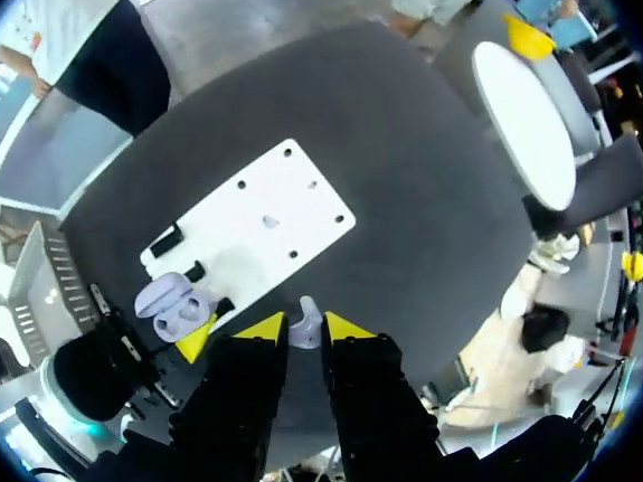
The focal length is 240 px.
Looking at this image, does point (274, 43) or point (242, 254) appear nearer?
point (242, 254)

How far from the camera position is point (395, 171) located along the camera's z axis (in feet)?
1.147

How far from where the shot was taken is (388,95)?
0.353 m

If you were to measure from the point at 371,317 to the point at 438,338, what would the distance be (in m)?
0.143

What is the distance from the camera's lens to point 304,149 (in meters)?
0.332

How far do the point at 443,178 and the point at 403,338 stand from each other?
276mm

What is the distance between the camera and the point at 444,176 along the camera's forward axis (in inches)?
14.24

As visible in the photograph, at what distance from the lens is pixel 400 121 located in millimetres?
354

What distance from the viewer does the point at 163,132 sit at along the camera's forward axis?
0.985ft

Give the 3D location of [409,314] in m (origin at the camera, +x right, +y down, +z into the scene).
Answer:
(0.141, 0.118, 0.347)

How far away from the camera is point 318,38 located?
33.9cm

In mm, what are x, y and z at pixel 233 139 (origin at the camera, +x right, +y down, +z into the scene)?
(-133, -153, 317)

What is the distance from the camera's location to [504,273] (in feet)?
1.236

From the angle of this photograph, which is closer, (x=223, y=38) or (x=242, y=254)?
(x=242, y=254)

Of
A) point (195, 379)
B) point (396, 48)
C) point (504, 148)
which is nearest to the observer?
point (195, 379)

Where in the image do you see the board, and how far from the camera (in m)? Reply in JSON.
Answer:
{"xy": [296, 188], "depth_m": 0.324}

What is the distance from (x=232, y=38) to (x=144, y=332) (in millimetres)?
1619

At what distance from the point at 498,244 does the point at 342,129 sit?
1.205 ft

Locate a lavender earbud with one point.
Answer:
(303, 325)
